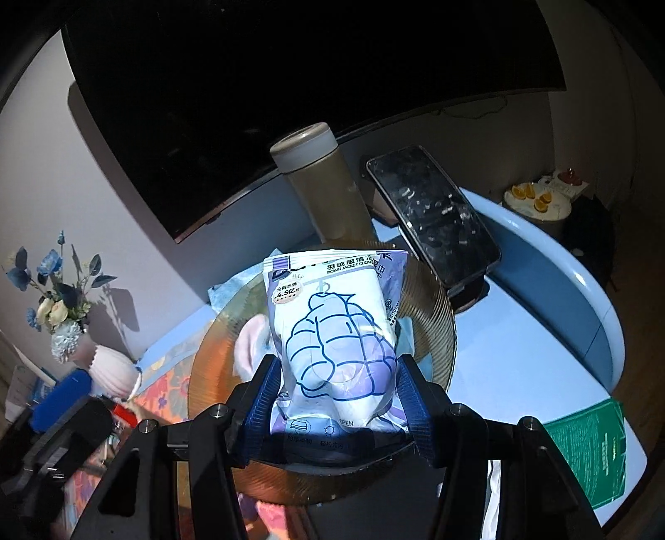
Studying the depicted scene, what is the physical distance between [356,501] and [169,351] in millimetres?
442

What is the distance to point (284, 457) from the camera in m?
0.092

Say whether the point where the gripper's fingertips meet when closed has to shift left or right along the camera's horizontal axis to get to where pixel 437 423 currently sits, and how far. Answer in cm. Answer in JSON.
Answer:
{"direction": "right", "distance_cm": 3.1}

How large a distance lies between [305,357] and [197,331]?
0.417m

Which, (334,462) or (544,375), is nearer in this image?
(334,462)

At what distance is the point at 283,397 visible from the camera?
105 mm

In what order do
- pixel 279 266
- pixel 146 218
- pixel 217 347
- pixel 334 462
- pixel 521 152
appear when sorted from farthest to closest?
pixel 521 152 → pixel 146 218 → pixel 217 347 → pixel 279 266 → pixel 334 462

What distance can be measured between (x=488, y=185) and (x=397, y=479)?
0.675 meters

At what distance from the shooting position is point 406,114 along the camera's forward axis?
11.53 inches

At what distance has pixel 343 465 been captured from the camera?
8.9 centimetres

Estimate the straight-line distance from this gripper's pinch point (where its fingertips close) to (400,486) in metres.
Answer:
0.136

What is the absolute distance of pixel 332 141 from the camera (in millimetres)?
230

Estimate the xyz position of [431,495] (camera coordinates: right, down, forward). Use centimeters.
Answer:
(7.6, 16.0, 14.8)

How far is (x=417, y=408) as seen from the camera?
0.081m

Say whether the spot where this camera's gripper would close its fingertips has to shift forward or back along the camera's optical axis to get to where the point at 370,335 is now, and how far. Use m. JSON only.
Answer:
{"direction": "back", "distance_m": 0.031}

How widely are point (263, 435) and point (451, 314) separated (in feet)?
0.481

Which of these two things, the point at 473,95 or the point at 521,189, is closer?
the point at 473,95

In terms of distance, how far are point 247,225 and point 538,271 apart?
0.438 meters

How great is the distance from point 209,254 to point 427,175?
388 millimetres

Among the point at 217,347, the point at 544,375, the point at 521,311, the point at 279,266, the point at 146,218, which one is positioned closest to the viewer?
the point at 279,266

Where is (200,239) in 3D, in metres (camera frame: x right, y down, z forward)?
(-0.244, -0.100, 0.411)

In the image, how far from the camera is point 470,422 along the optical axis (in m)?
0.068

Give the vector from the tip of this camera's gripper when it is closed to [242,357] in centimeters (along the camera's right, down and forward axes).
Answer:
(-8.9, 2.3, 9.8)

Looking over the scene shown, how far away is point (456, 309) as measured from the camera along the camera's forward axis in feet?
0.823

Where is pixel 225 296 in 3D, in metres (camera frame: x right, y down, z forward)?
(-0.151, 0.003, 0.329)

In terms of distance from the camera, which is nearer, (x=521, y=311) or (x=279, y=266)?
(x=279, y=266)

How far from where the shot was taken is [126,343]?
0.464 m
